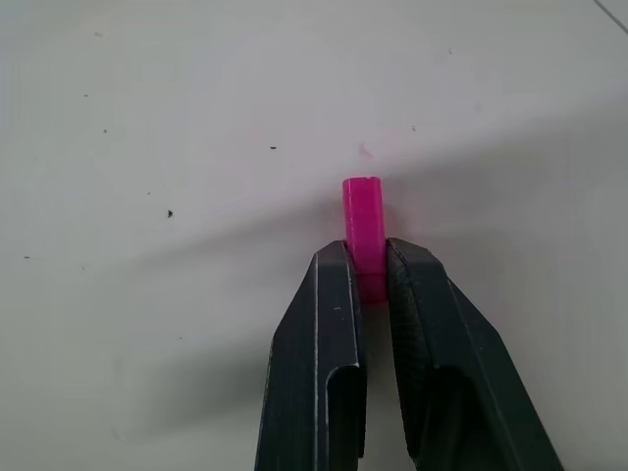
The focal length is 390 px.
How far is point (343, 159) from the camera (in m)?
0.12
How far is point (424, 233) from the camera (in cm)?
11.0
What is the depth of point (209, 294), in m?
0.11
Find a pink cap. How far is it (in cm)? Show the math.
Location: (360, 191)
Edges: (361, 178), (370, 303)
Span in pixels = √((370 - 361)² + (303 - 178)²) = 125 px
Real span ≈ 3.0 cm
Distance from the camera = focal length × real span / span in pixels = 390 × 3.0 / 125 = 9.4 cm
